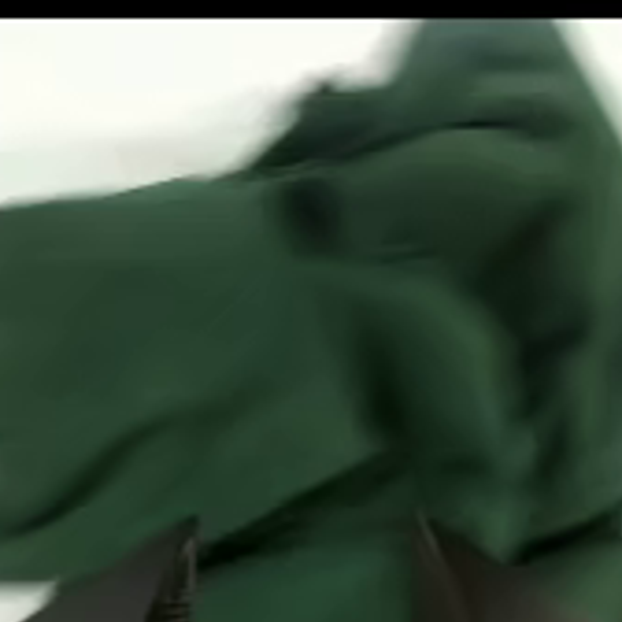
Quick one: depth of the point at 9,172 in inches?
13.7 inches
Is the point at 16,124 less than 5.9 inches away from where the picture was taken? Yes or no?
No
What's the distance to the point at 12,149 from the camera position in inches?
13.8 inches
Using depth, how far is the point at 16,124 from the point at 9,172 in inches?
0.8 inches
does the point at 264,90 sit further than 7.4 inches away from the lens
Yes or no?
Yes
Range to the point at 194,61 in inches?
14.5 inches
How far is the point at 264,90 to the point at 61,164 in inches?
3.6 inches
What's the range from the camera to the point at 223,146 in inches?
14.3 inches
